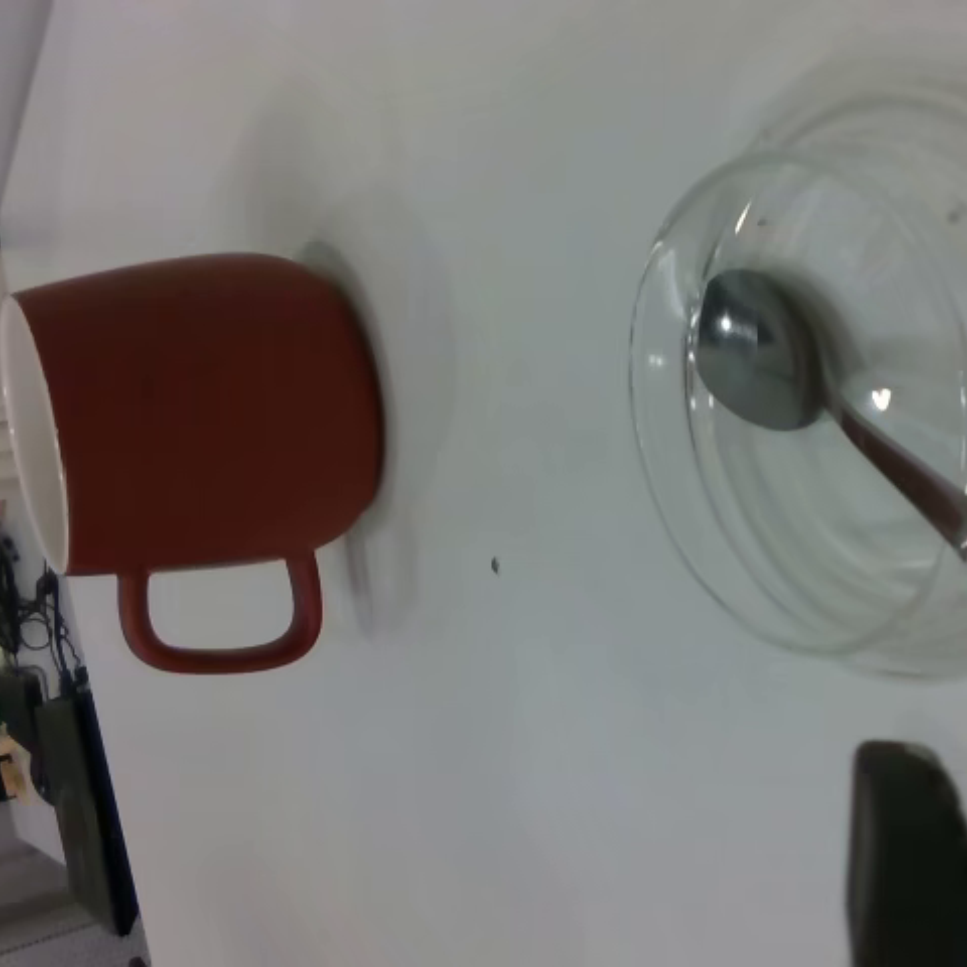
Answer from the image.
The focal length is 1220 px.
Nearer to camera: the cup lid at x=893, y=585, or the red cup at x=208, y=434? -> cup lid
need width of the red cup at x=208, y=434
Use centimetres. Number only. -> 10.9
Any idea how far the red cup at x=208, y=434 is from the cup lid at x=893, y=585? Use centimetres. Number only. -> 20.2
